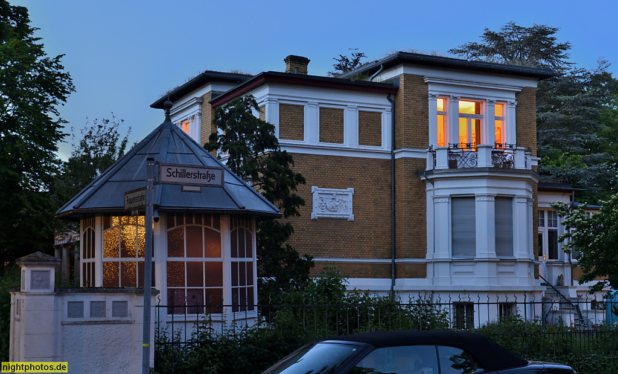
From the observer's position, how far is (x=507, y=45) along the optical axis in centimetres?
5362

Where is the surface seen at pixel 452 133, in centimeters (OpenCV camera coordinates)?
(536, -198, 2712)

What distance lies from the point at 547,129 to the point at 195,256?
122ft

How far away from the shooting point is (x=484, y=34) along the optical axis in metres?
54.4

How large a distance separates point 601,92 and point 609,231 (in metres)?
33.2

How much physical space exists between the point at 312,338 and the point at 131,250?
3964 mm

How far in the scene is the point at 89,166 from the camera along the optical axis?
1492 inches

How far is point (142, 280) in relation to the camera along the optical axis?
13562 mm

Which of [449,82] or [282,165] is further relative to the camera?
[449,82]

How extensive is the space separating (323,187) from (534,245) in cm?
908

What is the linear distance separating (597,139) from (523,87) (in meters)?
19.8

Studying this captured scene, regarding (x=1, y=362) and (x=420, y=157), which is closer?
(x=1, y=362)

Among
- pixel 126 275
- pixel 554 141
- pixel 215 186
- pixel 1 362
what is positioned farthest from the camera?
pixel 554 141

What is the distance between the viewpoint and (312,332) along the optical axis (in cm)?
1233

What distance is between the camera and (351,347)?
24.4 feet

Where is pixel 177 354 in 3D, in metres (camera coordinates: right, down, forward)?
(-2.01, 2.56, 11.16)

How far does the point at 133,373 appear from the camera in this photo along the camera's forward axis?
34.0 ft

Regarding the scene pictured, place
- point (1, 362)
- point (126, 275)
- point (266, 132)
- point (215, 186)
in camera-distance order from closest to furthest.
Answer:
point (215, 186), point (1, 362), point (126, 275), point (266, 132)

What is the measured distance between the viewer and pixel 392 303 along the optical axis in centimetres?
1283

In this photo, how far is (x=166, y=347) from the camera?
11.1 meters

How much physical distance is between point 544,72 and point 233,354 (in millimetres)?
21212

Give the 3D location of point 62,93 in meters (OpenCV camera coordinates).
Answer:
(-10.13, -3.84, 29.91)

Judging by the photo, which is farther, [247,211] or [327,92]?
[327,92]
